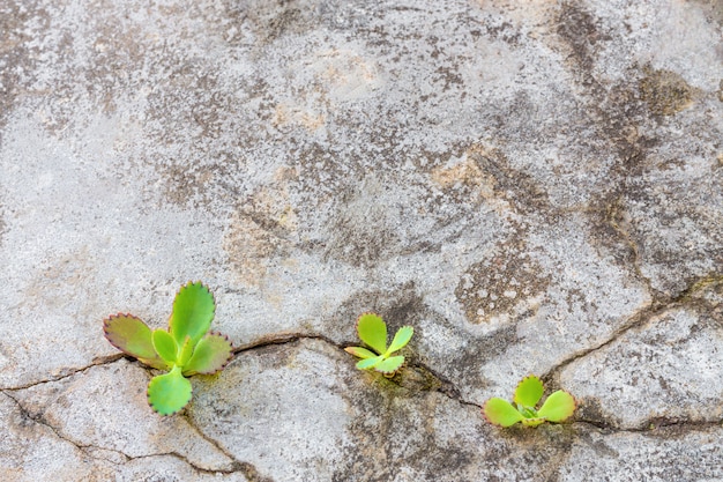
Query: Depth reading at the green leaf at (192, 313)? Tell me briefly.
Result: Somewhere near 26.8 inches.
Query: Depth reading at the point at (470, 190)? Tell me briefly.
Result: Somewhere near 29.7 inches.
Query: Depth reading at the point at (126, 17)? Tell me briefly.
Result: Somewhere near 34.4 inches.
